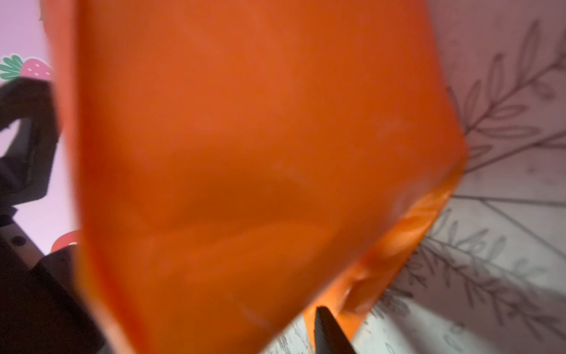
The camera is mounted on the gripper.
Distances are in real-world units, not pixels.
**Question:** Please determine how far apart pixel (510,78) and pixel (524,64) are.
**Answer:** 3 mm

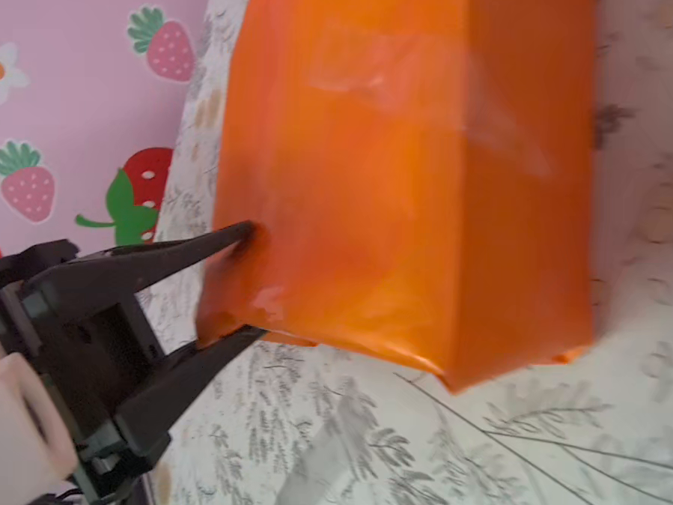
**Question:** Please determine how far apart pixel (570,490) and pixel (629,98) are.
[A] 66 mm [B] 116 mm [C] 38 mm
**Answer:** B

